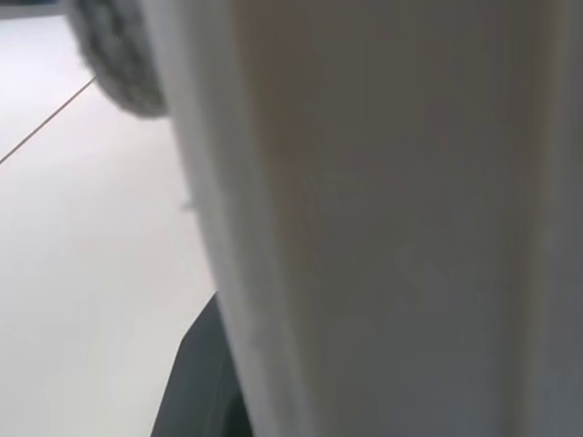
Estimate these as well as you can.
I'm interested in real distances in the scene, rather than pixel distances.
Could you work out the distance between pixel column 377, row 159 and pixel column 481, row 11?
~1.6 centimeters
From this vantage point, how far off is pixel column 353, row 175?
~5.0 centimeters
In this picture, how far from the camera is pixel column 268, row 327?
~5.7 centimeters
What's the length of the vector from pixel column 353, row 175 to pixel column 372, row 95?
~0.8 centimeters
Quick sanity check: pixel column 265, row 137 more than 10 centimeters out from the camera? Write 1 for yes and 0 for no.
0
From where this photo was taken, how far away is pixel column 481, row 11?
~4.3 centimeters
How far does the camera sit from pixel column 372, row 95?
~4.7 centimeters
